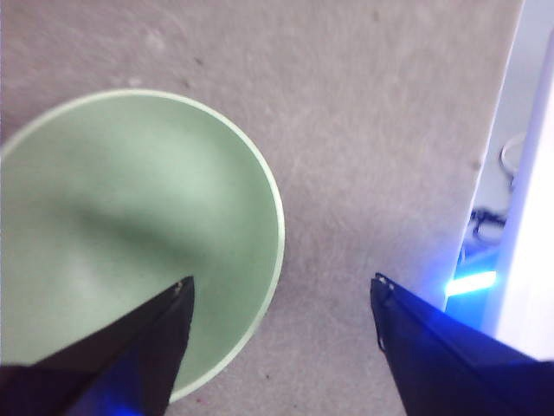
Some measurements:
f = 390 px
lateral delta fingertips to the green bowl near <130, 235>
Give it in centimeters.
left 10.3 centimeters
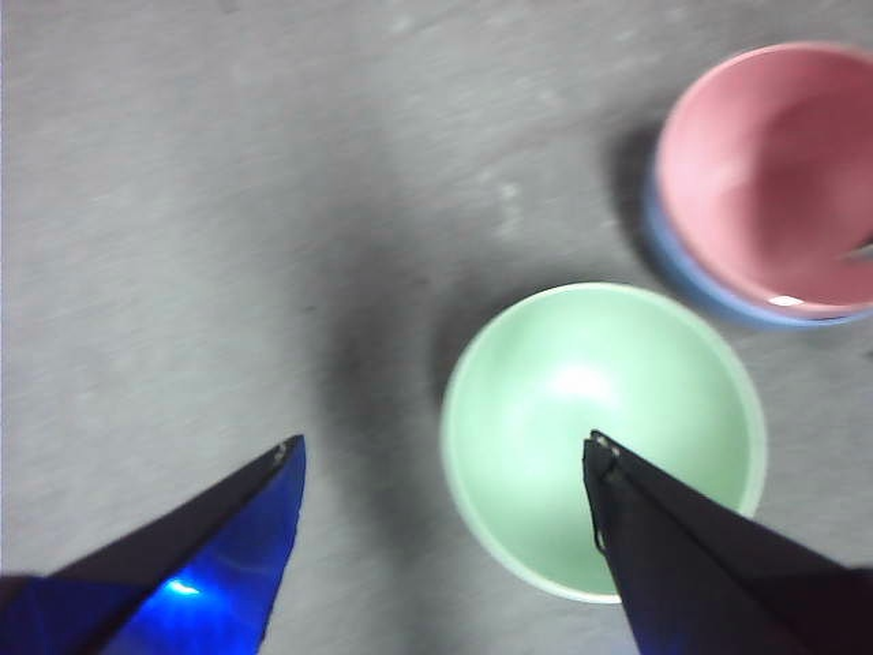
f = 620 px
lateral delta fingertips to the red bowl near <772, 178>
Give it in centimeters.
right 20.5 centimeters
